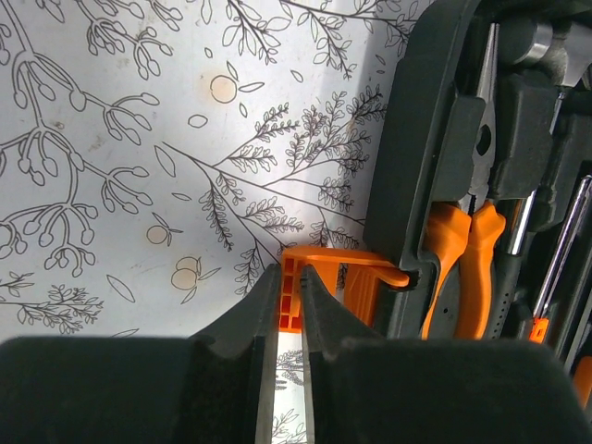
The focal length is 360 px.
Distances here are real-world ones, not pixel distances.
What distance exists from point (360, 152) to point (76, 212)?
0.107 metres

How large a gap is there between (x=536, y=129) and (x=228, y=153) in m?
0.132

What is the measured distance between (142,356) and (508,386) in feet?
0.108

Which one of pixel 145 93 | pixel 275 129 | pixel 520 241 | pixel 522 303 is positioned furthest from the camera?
pixel 522 303

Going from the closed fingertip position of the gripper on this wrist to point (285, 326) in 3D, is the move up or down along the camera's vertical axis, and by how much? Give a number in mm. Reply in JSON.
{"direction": "down", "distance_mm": 22}

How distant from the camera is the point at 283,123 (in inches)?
5.23

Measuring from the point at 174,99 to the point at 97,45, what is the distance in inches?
0.96

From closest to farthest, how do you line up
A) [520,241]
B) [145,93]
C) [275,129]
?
[145,93] < [275,129] < [520,241]

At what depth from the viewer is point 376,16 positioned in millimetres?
136

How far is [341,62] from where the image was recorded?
0.135m

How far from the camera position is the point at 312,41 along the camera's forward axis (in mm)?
128

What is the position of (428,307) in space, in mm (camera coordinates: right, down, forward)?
(56, 35, 155)

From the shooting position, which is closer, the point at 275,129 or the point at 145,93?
the point at 145,93

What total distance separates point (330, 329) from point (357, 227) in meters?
0.088

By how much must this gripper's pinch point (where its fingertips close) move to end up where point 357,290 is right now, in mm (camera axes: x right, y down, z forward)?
(29, 9, 6)

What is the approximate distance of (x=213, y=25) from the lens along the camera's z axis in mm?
113

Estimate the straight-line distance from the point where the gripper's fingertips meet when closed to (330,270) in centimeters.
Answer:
1.7

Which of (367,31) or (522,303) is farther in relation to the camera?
(522,303)

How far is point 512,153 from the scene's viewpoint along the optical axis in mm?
153

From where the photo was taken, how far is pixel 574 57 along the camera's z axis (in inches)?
5.87

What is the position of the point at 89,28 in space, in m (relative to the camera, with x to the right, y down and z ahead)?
(-0.058, -0.056, 0.099)

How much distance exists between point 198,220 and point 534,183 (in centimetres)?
15.2

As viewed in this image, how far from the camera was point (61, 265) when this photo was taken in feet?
0.376

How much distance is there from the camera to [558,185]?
0.174 metres

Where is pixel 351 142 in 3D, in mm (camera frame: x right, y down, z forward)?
(22, -35, 148)

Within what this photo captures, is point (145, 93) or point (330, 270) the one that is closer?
point (145, 93)

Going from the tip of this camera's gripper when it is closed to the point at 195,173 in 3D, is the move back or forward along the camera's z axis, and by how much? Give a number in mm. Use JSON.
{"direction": "back", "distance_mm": 25}
